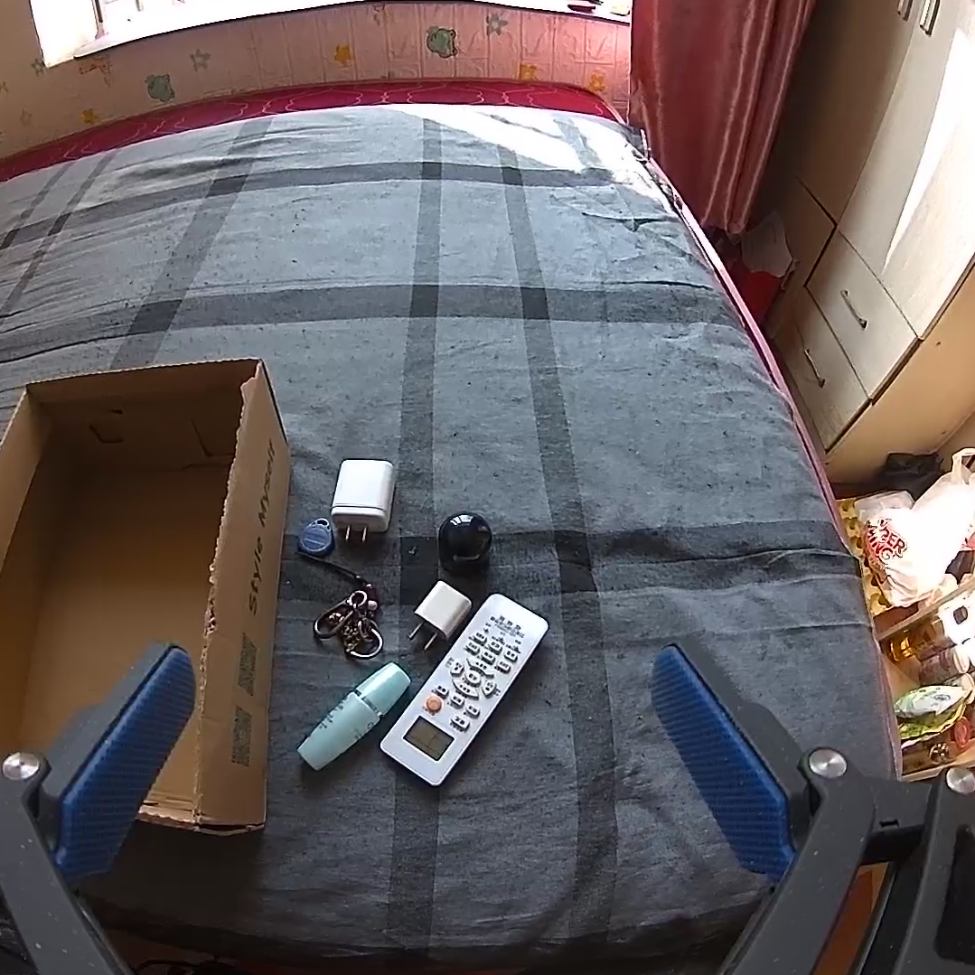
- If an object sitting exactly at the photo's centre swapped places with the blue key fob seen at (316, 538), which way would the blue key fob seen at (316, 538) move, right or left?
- Right
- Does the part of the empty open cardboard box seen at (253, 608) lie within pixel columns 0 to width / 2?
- Yes
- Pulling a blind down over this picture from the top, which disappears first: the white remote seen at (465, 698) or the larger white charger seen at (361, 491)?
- The larger white charger
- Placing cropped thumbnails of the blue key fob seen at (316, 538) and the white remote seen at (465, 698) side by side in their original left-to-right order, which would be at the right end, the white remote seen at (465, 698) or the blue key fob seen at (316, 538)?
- The white remote
